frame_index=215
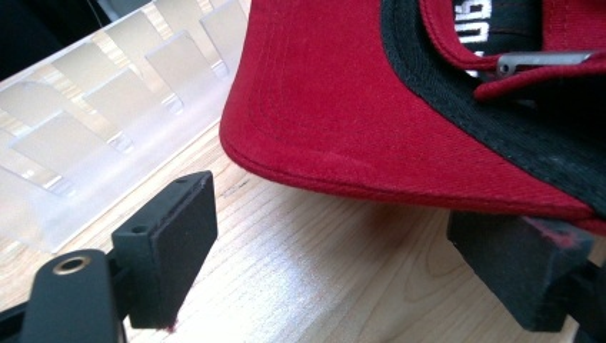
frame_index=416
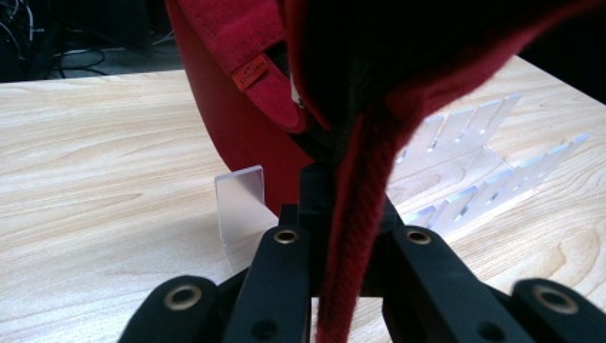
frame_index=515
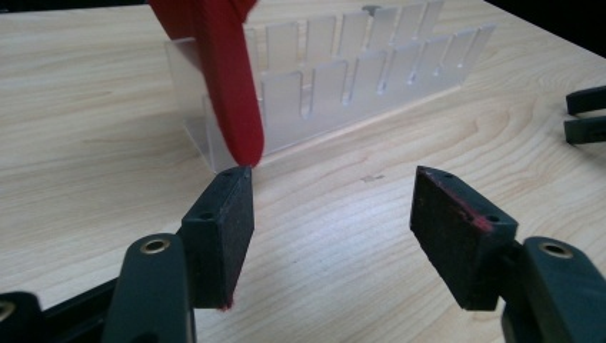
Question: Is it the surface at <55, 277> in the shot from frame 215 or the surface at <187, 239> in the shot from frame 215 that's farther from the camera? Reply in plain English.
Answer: Seen from the camera, of the surface at <55, 277> in the shot from frame 215 and the surface at <187, 239> in the shot from frame 215 the further one is the surface at <187, 239> in the shot from frame 215.

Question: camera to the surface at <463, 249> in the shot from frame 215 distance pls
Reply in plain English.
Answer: Seen from the camera, the surface at <463, 249> in the shot from frame 215 lies at a depth of 97 millimetres.

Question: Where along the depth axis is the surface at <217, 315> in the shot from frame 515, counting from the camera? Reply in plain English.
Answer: The distance between the camera and the surface at <217, 315> in the shot from frame 515 comes out to 180 millimetres.

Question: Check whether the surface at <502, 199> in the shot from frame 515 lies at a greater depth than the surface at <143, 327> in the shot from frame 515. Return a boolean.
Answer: true

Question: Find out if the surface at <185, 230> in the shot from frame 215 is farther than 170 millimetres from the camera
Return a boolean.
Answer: false

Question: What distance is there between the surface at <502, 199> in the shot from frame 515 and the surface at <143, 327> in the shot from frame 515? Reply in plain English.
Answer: The 3D distance between the surface at <502, 199> in the shot from frame 515 and the surface at <143, 327> in the shot from frame 515 comes to 287 millimetres.

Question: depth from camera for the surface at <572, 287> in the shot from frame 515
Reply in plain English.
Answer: Seen from the camera, the surface at <572, 287> in the shot from frame 515 lies at a depth of 54 millimetres.

